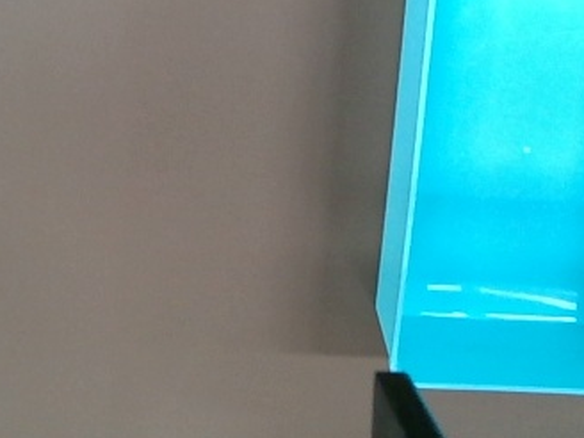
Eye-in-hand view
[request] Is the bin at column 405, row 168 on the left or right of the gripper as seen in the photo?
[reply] Right.
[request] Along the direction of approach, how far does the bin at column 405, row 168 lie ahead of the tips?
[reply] About 33.8 cm.
